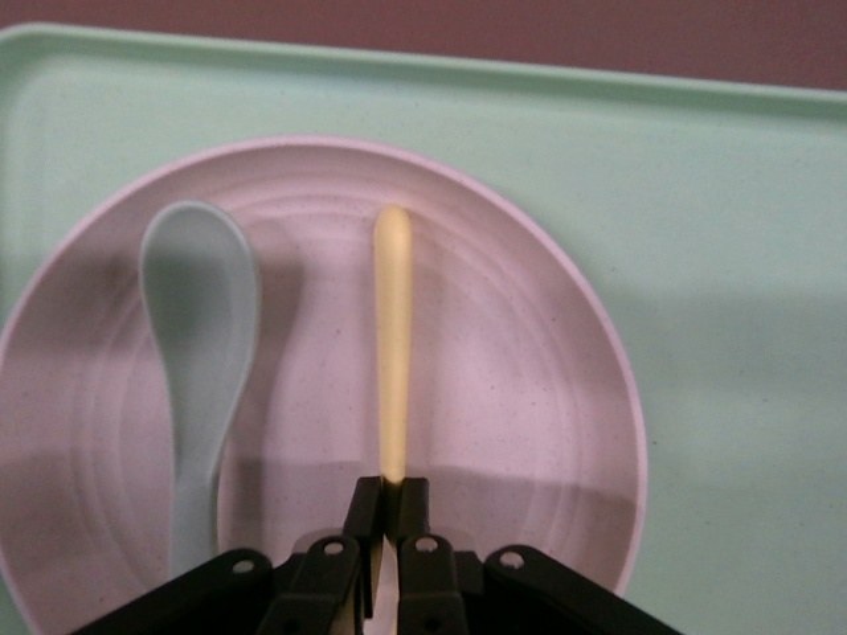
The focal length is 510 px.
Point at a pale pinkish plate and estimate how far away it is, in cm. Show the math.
Position in the image: (527, 426)
Endpoints: (295, 137), (324, 527)
Size in pixels = sqrt((324 - 295)^2 + (527 - 137)^2) = 391 px
Physical size ≈ 12.8 cm
Depth = focal length * physical size / size in pixels = 510 * 12.8 / 391 = 16.7 cm
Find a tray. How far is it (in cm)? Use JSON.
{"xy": [692, 195], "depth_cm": 16.8}
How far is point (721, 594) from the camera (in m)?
0.18
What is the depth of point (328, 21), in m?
0.17
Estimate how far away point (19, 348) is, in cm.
15.4
